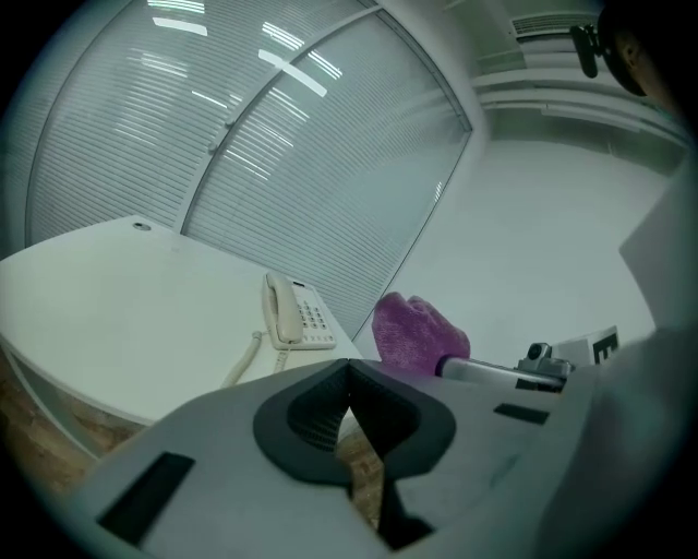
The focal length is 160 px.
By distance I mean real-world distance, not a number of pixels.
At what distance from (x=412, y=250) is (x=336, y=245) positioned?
0.548m

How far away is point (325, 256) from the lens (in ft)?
2.561

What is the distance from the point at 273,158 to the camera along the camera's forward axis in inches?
20.01

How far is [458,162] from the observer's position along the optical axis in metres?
0.925

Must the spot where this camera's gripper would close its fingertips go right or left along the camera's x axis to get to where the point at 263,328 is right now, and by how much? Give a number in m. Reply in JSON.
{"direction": "left", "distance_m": 0.204}

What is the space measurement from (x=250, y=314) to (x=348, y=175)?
674 mm

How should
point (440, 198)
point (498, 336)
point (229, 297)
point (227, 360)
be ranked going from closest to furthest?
point (227, 360), point (229, 297), point (498, 336), point (440, 198)

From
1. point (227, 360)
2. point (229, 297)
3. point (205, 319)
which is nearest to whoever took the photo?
point (227, 360)

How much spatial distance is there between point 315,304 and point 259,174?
530 millimetres

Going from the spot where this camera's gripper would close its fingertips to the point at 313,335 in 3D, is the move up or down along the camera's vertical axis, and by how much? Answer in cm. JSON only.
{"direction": "down", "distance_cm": 7.5}

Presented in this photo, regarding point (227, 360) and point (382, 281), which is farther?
point (382, 281)

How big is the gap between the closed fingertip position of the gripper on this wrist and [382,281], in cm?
94.2

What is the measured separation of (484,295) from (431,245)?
446 millimetres

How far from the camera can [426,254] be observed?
0.997 m

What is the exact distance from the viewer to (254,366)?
0.737 feet

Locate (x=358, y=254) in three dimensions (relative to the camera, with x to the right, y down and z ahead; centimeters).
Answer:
(3.1, -12.4, 86.7)

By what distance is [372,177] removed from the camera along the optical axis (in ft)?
2.362

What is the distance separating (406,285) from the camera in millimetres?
1039

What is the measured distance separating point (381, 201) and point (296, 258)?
1.677ft

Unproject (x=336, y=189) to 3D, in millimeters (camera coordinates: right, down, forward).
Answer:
(-71, -393, 672)

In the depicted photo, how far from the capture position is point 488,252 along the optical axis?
80.8 centimetres

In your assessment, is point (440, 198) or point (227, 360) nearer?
point (227, 360)

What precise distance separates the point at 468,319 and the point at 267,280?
39.94 inches

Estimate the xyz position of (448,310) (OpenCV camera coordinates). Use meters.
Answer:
(0.573, 0.193, 0.890)

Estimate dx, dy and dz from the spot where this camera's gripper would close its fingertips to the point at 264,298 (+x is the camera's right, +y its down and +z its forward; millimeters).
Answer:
(-217, -5, 252)

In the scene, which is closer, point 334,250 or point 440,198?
point 334,250

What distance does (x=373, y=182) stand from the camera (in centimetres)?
73.4
